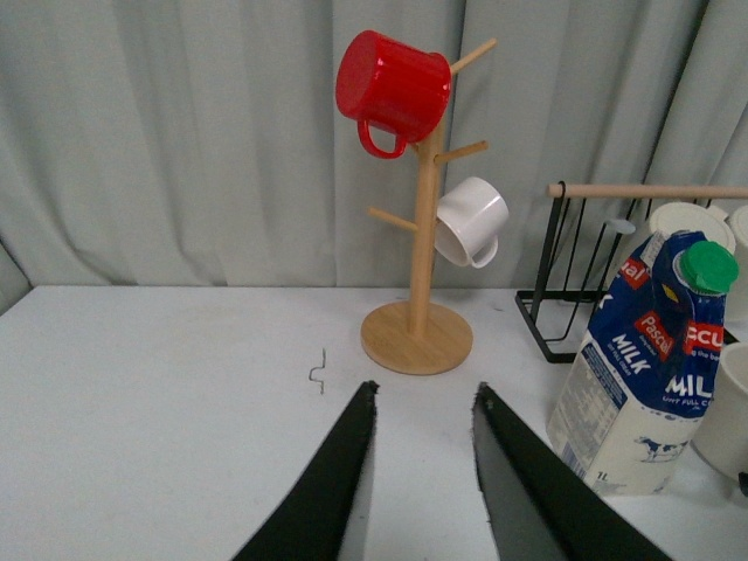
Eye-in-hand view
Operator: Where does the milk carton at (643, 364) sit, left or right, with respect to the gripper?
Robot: Relative to my fingers, the milk carton at (643, 364) is on my right.
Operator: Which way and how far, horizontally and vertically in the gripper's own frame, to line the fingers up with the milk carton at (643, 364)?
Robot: In the gripper's frame, pointing the fingers straight at the milk carton at (643, 364) calls for a shift of 17.1 centimeters to the right and 12.9 centimeters down.
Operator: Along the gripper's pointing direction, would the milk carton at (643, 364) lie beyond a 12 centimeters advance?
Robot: Yep
